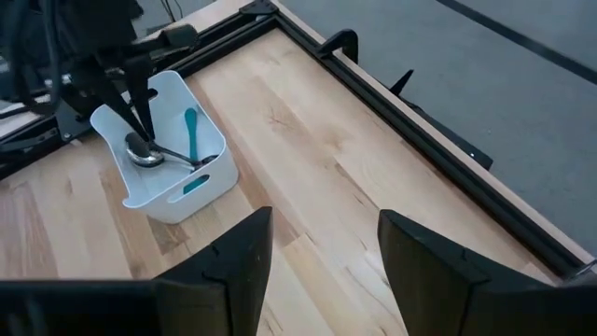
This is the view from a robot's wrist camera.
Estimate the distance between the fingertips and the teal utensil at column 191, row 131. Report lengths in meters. 0.41 m
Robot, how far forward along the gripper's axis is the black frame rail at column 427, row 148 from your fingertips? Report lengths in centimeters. 29 cm
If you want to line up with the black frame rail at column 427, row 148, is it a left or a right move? right
